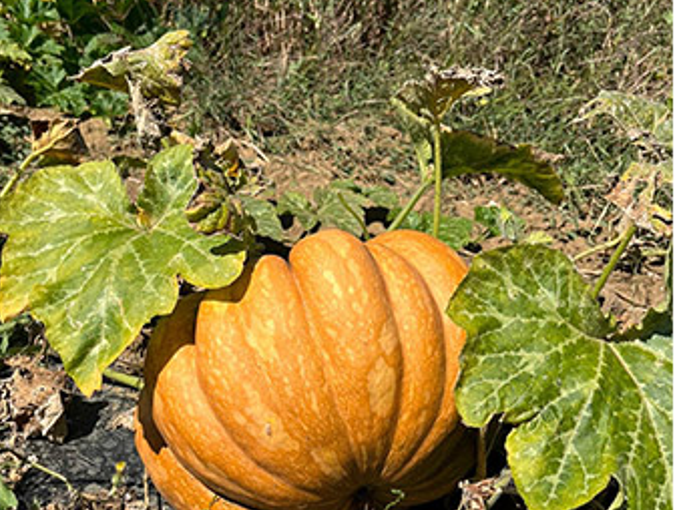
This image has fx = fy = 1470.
Range to the pumpkin leaf seen at 565,390? Answer in cm. Number only. 132
